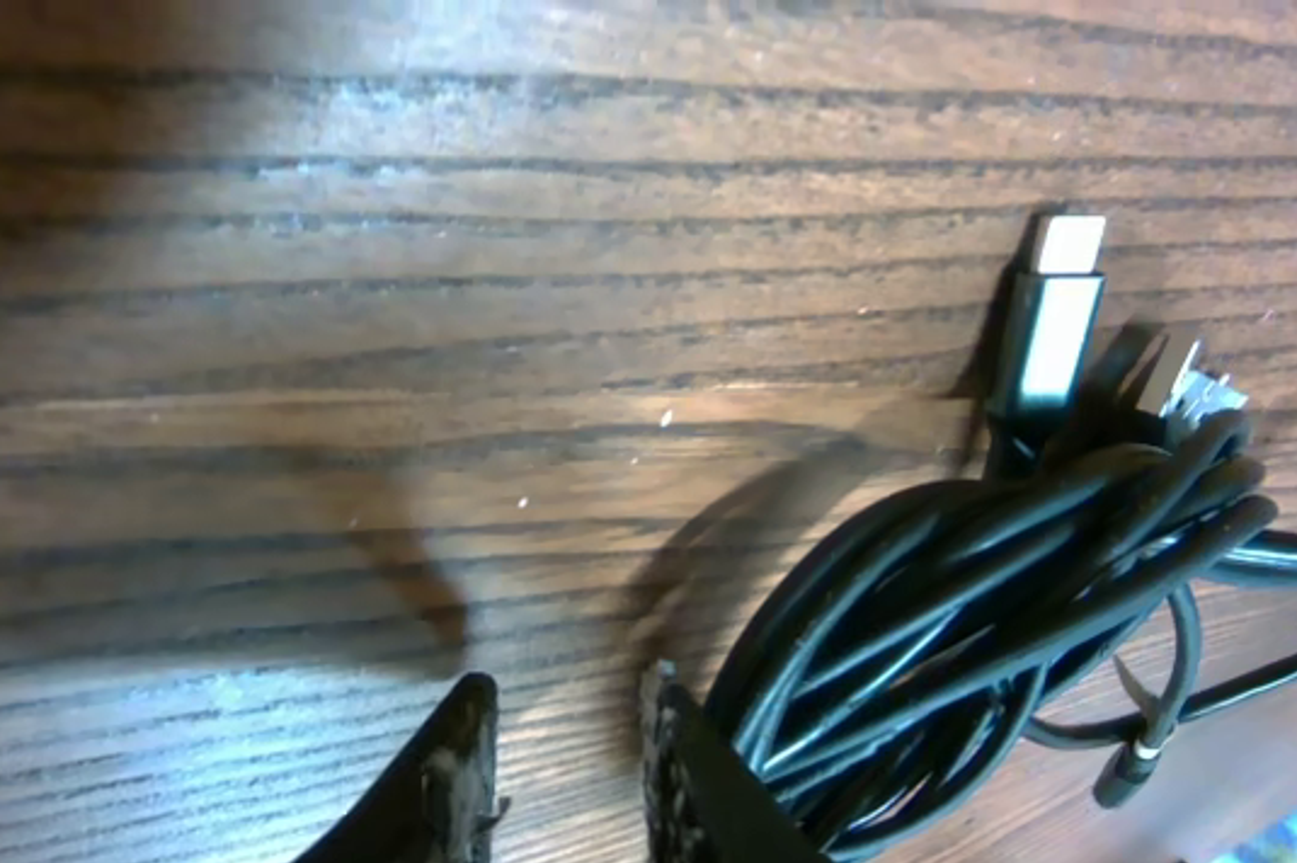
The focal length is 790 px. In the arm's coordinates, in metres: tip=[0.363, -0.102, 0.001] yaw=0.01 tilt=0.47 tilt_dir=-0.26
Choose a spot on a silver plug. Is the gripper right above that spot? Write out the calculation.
Silver plug: pixel (1058, 301)
Where the gripper would land: (535, 647)
Error right in the image ≈ 0.077 m
Error up in the image ≈ 0.037 m
Image right, in the arm's axes = (cos(yaw), sin(yaw)) = (cos(0.01), sin(0.01)) = (1.000, 0.010)
Image up, in the arm's axes = (-sin(yaw), cos(yaw)) = (-0.010, 1.000)
Move = error right × image right + error up × image up = 0.077 × (1.000, 0.010) + 0.037 × (-0.010, 1.000) = (0.077, 0.038) m
Target = tip + move = (0.363, -0.102) + (0.077, 0.038) = (0.440, -0.064) m
Distance to move = √(0.077² + 0.038²) = 0.086 m
Lined up (within 0.02 m)? 0.086 ≥ 0.02, so no
